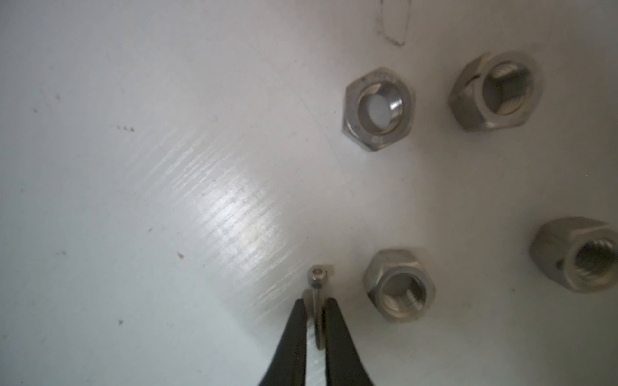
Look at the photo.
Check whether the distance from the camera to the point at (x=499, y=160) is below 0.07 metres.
no

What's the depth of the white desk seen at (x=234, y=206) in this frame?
Roughly 0.091 metres from the viewpoint.

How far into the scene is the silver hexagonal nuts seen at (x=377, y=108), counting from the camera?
0.084 metres.

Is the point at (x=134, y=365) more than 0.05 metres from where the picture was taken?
yes

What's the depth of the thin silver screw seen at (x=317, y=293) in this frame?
0.094 metres, roughly.

